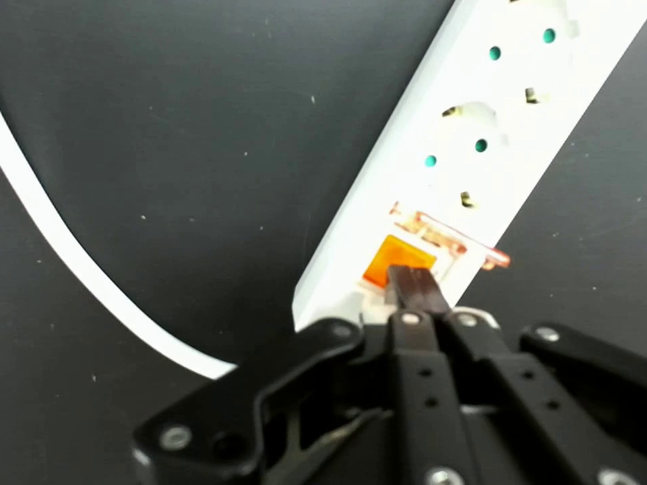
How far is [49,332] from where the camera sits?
0.223 metres

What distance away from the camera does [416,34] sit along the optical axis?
188 mm

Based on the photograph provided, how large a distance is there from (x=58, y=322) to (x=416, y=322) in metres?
0.172

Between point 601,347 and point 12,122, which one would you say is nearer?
point 601,347

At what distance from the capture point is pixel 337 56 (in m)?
0.189

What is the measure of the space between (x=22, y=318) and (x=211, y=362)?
0.281ft

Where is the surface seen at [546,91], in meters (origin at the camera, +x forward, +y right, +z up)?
(0.172, 0.077, 0.052)

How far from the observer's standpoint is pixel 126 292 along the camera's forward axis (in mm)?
217

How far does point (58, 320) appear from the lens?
22.1cm

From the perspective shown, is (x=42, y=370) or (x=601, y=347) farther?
(x=42, y=370)

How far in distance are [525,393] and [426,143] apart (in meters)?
0.105

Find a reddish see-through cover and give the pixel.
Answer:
[451,237]

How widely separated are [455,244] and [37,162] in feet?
0.543

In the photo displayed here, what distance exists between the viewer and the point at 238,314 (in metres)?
0.223

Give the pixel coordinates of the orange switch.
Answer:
(395, 258)

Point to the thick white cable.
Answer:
(58, 231)

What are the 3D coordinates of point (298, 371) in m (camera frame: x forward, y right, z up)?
(0.104, -0.005, -0.027)

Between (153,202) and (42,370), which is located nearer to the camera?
(153,202)

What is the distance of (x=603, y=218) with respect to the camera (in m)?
0.217

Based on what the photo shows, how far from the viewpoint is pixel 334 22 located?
0.185 meters
